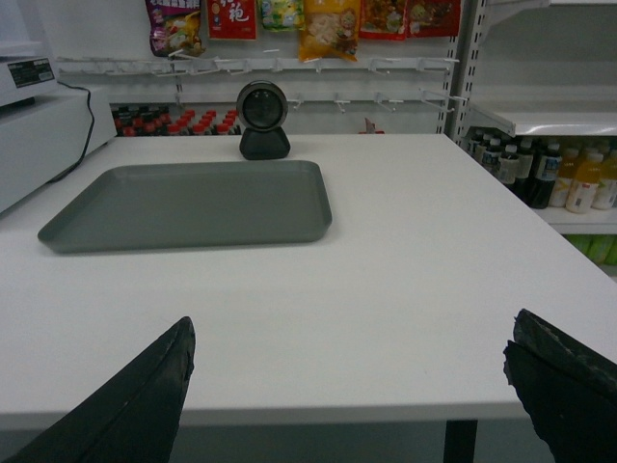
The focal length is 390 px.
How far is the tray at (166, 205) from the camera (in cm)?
53.0
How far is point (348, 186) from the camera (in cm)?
63.1
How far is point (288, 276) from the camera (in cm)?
41.1
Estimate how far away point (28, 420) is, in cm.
26.9
